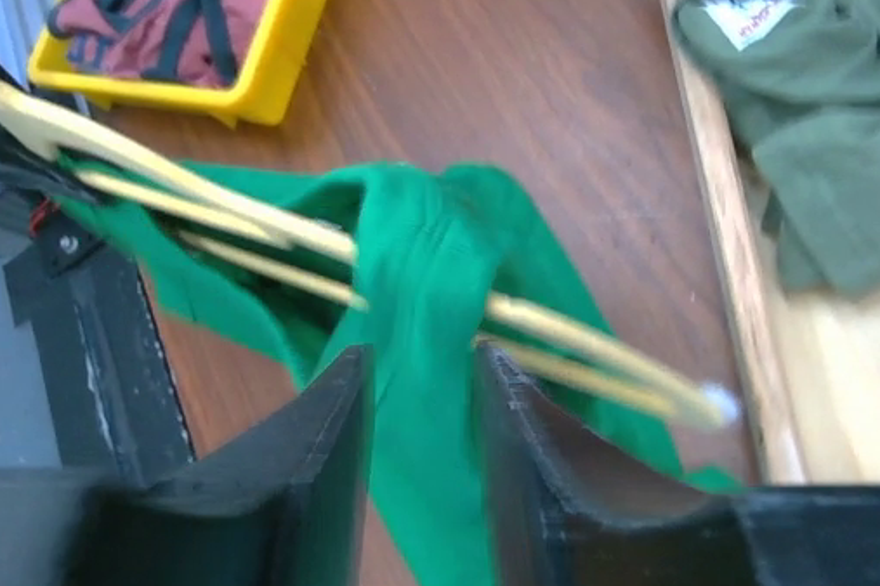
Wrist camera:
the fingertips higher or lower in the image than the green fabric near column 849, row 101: lower
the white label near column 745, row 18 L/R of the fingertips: right
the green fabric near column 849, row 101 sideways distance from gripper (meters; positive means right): 0.194
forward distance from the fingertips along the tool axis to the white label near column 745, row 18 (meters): 0.219
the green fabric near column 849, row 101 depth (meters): 0.310
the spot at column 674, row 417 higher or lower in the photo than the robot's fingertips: lower
